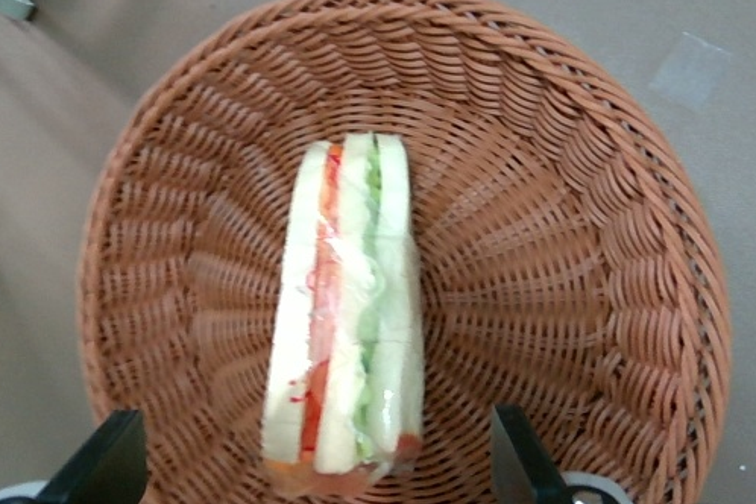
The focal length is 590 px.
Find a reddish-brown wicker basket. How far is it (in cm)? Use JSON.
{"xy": [582, 222], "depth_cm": 26.7}
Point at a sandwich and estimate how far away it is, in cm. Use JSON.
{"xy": [346, 305], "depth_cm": 21.6}
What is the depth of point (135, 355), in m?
0.311
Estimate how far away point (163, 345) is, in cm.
32.2
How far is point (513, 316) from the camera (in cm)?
27.7
